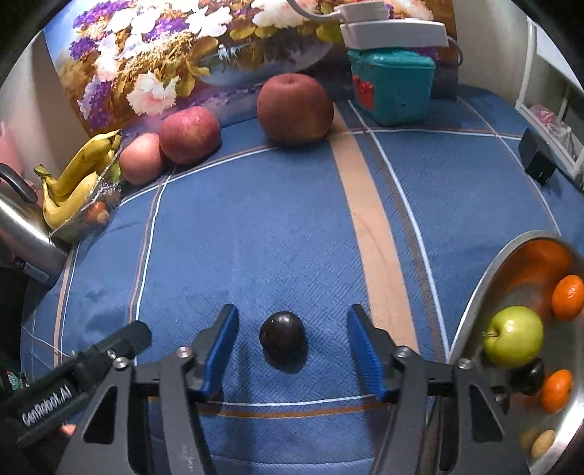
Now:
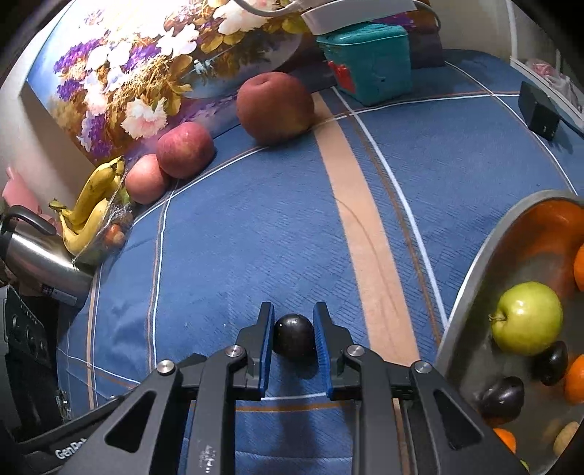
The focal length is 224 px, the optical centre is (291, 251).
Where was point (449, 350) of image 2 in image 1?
[456, 358]
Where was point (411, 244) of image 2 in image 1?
[418, 262]
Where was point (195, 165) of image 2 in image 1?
[199, 152]
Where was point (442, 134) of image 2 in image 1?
[450, 165]
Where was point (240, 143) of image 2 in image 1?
[249, 138]
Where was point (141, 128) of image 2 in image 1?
[146, 104]
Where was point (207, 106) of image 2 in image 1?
[220, 94]
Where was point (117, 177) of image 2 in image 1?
[111, 152]
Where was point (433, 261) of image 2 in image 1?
[436, 280]
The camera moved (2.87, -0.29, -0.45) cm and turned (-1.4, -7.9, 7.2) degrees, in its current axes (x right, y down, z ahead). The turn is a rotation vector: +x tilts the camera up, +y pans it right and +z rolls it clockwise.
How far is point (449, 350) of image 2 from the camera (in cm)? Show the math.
Same point in image 1: (456, 358)
Lens distortion: too large to triangulate
Depth by eye ≈ 7.1 cm
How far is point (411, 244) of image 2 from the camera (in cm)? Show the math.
Same point in image 1: (418, 262)
Lens distortion: too large to triangulate
Depth by eye ≈ 12.4 cm
